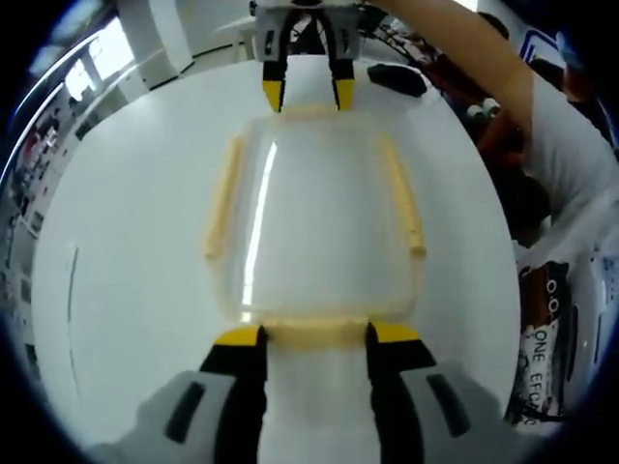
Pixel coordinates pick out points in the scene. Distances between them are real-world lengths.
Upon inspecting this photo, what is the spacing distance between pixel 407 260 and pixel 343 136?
131mm

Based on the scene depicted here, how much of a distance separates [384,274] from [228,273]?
108mm

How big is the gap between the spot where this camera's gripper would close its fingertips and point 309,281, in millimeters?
19

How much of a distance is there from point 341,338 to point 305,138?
0.574 feet

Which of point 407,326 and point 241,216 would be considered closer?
point 407,326

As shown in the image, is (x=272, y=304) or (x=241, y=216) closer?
(x=272, y=304)

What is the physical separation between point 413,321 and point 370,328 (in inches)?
1.74

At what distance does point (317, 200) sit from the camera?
15.5 centimetres

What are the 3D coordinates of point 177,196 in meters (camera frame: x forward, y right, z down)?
(0.163, -0.131, -0.034)

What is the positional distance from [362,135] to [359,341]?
183mm

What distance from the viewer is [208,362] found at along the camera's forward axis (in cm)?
6.5

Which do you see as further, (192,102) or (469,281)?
(192,102)

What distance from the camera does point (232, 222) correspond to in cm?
15.0

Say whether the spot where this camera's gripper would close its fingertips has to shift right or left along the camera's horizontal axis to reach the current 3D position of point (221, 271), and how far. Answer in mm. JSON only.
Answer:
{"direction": "left", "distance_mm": 63}

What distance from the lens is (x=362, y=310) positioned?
0.122 metres

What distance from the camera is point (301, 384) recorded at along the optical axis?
103mm

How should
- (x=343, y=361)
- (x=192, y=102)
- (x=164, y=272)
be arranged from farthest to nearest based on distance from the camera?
(x=192, y=102)
(x=164, y=272)
(x=343, y=361)

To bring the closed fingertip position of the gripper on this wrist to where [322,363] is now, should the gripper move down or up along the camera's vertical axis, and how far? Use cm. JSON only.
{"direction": "down", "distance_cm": 3.3}

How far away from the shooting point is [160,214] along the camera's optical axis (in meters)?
0.156

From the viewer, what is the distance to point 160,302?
0.124m

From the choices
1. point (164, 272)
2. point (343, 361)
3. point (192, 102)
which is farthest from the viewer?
point (192, 102)

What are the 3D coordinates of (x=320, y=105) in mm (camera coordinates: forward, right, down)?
(210, 9, -151)

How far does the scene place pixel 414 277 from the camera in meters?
0.129

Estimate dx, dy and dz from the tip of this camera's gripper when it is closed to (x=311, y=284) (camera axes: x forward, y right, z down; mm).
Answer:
(5, 2, -16)

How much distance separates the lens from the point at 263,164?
0.172 m

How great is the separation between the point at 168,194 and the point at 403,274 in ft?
0.729

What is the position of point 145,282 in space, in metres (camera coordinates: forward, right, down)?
(0.130, -0.148, 0.045)
